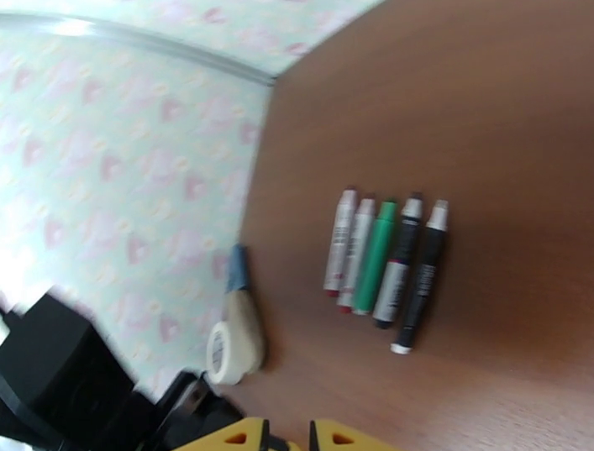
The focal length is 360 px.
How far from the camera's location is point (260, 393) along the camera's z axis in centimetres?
51.2

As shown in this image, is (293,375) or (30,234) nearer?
(293,375)

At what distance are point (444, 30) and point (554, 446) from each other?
414 millimetres

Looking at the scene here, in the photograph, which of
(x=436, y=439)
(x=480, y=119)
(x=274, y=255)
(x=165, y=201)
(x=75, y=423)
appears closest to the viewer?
(x=75, y=423)

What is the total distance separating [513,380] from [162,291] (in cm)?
69.3

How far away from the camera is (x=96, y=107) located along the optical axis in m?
0.65

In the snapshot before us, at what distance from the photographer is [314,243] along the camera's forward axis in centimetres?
47.4

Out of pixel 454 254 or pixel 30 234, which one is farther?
pixel 30 234

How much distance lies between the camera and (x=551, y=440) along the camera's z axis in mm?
151

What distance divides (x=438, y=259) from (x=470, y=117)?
0.444ft

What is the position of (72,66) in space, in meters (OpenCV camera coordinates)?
(-0.504, -0.369, 0.607)

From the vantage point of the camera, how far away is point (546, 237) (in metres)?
0.20

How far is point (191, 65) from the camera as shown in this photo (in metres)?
0.75

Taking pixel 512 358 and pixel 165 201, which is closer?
pixel 512 358

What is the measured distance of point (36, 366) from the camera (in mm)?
75

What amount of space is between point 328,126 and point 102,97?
51.4 cm

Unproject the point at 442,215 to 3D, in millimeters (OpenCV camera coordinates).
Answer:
(125, -10, 287)

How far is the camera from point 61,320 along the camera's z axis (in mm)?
89

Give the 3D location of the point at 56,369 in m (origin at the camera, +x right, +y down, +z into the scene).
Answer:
(-0.069, 0.040, 0.076)

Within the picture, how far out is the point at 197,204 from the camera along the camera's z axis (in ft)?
2.51

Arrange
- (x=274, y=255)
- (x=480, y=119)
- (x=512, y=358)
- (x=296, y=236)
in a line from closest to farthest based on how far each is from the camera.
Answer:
(x=512, y=358), (x=480, y=119), (x=296, y=236), (x=274, y=255)

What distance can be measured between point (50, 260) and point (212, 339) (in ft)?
1.27

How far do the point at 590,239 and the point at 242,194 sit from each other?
723 millimetres
